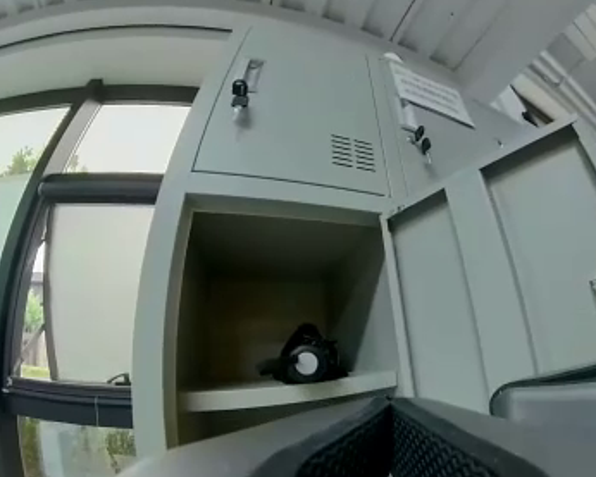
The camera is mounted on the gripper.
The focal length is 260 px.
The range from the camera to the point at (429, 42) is 136 centimeters.
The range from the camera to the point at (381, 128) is 42 centimeters.
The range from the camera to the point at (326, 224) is 41 centimeters.
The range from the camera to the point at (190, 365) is 36 centimeters.
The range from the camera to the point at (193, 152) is 34 centimeters.
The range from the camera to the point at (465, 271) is 21 centimeters.
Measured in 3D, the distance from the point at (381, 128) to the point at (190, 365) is 48 centimeters.
